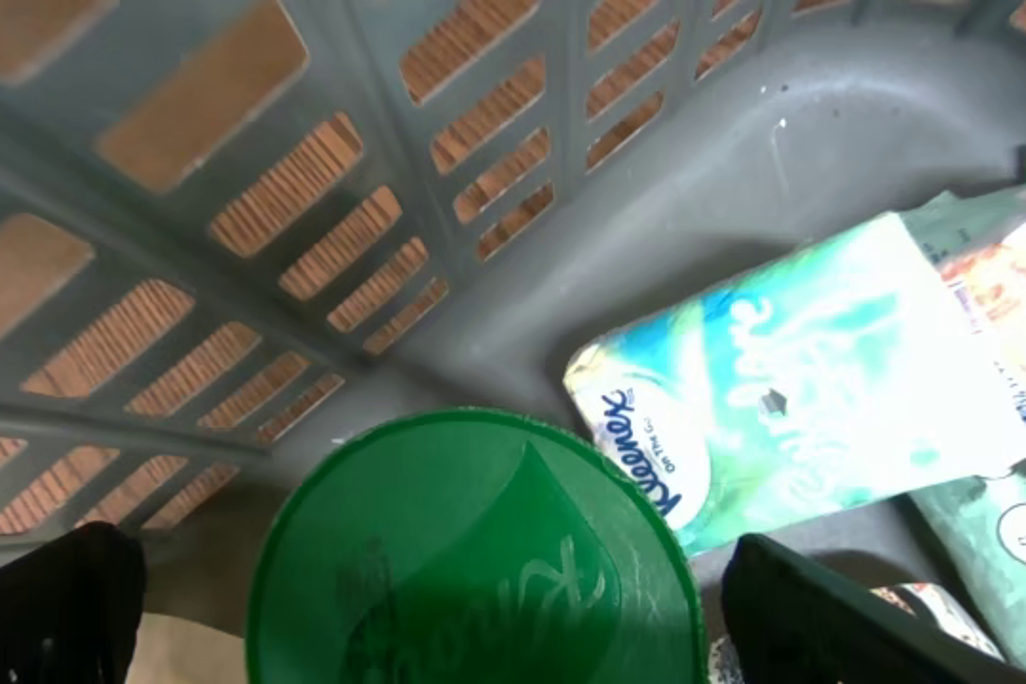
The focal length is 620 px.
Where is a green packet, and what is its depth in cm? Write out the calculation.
Location: (797, 398)
Edges: (739, 278), (839, 510)
Size in pixels = √((839 − 739)² + (510 − 278)²) = 253 px
Real size ≈ 5.0 cm
Distance from the camera = focal length × real size / size in pixels = 620 × 5.0 / 253 = 12.3 cm
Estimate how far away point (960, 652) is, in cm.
6.1
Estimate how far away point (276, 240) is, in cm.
10.0
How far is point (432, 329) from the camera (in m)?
0.166
